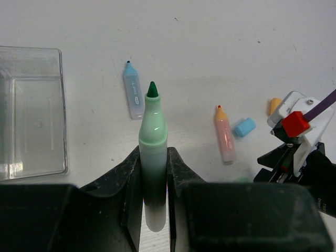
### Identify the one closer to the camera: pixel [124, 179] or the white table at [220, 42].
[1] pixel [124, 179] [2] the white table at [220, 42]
[1]

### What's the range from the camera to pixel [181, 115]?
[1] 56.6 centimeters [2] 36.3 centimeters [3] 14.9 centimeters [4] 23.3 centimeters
[2]

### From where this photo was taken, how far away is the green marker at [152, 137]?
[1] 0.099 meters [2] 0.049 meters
[1]

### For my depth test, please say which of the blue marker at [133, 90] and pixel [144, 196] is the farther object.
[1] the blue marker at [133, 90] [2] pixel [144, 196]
[1]

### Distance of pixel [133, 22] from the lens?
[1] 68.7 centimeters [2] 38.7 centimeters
[2]

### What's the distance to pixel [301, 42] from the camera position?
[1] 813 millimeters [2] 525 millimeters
[2]

